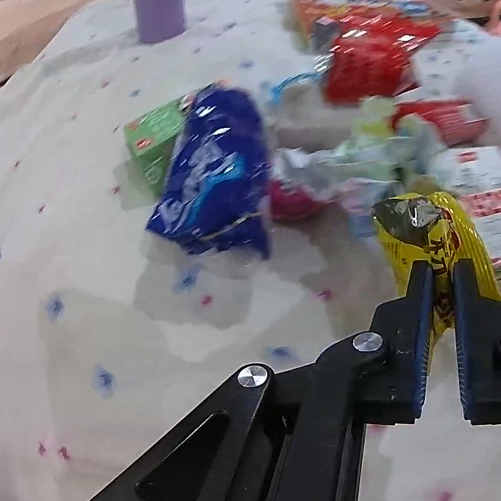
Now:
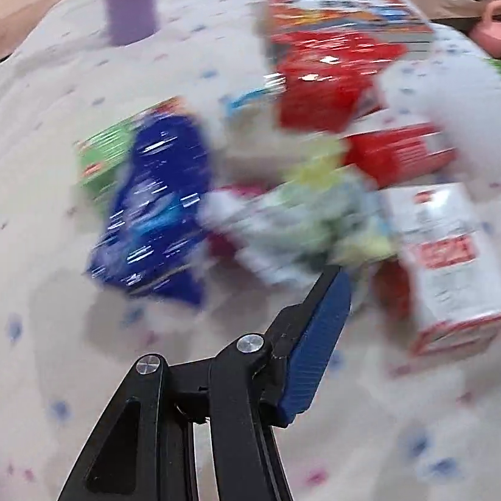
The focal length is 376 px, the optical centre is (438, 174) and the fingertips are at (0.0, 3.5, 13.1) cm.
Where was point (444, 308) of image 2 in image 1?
[495, 248]
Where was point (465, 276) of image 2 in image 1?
out of view
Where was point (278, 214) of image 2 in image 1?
[349, 159]
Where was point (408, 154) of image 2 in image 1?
[448, 120]
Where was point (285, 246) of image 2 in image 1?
[355, 187]
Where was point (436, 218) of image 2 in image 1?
[479, 174]
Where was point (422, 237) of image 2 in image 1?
[468, 190]
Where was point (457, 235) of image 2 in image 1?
[499, 189]
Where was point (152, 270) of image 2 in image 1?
[218, 222]
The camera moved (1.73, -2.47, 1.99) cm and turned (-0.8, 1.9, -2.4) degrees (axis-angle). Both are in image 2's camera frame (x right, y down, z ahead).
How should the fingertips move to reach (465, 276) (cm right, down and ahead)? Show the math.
Match in image 1: out of view, so can't triangulate
Depth by eye ~ 17.1 cm
Right of the camera = (x - centre x) * depth / focal length = (465 - 438) * 17.1 / 376 = 1.2 cm
Down from the camera = (y - centre y) * depth / focal length = (276 - 174) * 17.1 / 376 = 4.6 cm
From the fingertips = (right, down, depth) - fingertips = (1.2, 4.6, 17.1) - (0.0, 3.5, 13.1) = (1.2, 1.1, 4.0) cm
Between the fingers? no
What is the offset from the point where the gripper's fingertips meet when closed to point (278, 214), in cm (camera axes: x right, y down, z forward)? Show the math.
Match in image 1: (349, 159)
Lens distortion: large, but it mostly cancels out here
With the camera's turn undone = (349, 159) rotated by (0.8, -1.9, 2.4) degrees = (336, 150)
Disparity in y = 150 - 214 = -64 px
Pixels from centre = 150 - 174 = -24 px
Depth = (focal length * move down - pixels from centre * move ahead) / disparity = (376 * (-2.47) - (-24) * 1.99) / (-64) = (-928.72 - (-47.76)) / (-64) = -880.96 / (-64) = 13.8 cm
Right of the camera ~ -6.3 cm
Down from the camera ~ 1.6 cm
From the fingertips = (right, down, depth) - fingertips = (-6.3, 1.6, 13.8) - (0.0, 3.5, 13.1) = (-6.3, -1.9, 0.7) cm
Between the fingers? no
